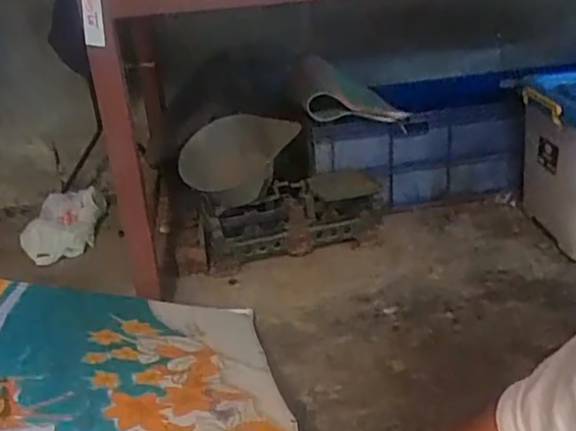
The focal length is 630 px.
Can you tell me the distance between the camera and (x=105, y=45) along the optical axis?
1100mm

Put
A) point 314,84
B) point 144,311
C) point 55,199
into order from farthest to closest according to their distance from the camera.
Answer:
point 314,84 → point 55,199 → point 144,311

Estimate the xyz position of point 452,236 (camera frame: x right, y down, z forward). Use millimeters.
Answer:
(400, 53, 1556)

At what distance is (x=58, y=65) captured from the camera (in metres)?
2.08

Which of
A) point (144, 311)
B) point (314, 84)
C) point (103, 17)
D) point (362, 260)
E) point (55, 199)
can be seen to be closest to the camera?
point (103, 17)

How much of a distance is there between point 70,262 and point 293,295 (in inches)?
25.07

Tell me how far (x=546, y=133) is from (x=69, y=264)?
1.23 m

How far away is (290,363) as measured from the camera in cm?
121.2

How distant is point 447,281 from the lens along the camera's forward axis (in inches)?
57.00

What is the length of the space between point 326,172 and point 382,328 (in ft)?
1.56

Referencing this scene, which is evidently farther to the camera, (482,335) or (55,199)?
(55,199)

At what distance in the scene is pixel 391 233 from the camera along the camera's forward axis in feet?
5.48

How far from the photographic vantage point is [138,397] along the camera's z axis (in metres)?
0.91

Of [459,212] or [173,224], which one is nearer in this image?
[459,212]

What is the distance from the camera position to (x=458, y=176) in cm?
171.7

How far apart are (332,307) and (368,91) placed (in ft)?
2.58

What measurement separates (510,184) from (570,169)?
28.7 centimetres

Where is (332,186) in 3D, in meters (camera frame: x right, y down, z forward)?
(0.112, -0.071, 1.590)

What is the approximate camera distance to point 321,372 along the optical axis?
1.19m

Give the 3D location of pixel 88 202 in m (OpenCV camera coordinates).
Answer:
(-0.568, -0.038, 1.777)

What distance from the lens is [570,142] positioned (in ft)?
4.52

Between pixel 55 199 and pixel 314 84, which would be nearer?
pixel 55 199

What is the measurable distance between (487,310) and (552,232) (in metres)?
0.34
